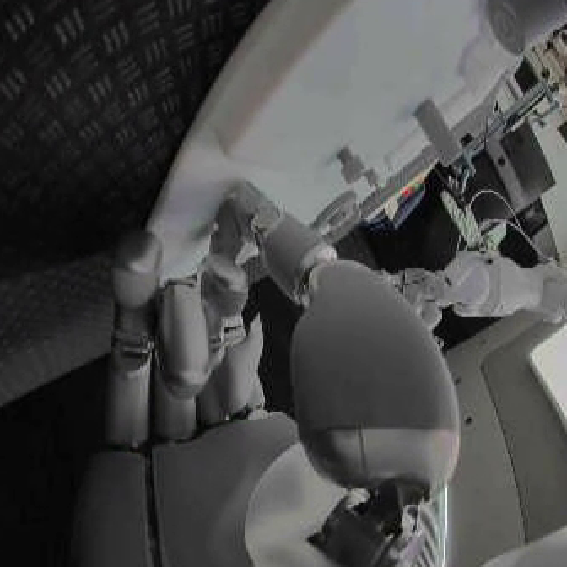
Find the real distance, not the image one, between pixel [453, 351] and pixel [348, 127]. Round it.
336 cm

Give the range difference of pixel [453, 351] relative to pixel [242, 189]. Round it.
239 cm

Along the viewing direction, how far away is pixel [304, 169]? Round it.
11 cm

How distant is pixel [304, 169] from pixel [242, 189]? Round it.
3 cm

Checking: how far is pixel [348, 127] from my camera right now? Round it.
10 cm

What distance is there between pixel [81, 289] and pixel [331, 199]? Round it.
24 cm

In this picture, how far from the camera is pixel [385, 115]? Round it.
10 cm

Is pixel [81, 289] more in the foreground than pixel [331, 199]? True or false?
true

